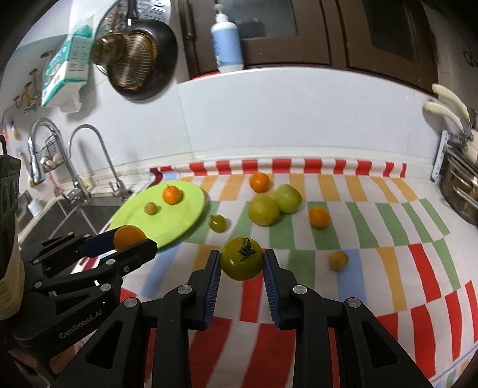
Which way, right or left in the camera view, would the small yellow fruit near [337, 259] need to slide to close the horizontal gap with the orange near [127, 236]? Left
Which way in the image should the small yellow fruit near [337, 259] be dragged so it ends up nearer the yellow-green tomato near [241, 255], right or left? Left
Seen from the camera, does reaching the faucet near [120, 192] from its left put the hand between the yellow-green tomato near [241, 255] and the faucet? No
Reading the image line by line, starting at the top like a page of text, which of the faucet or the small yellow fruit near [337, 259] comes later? The small yellow fruit
